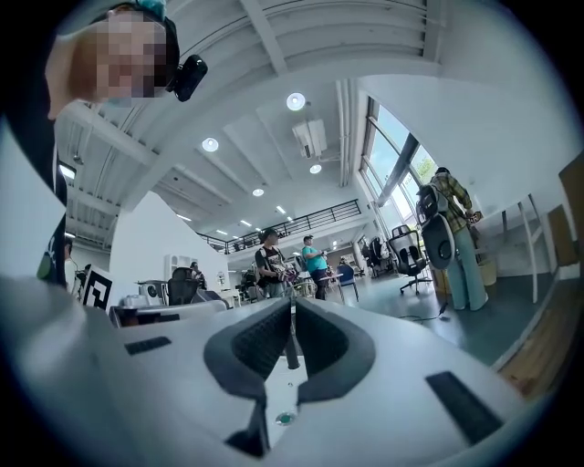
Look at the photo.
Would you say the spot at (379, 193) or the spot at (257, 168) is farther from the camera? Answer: spot at (257, 168)
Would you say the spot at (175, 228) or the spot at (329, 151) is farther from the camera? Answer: spot at (329, 151)
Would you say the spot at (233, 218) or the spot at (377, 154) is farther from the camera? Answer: spot at (233, 218)
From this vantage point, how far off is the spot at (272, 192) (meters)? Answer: 7.13
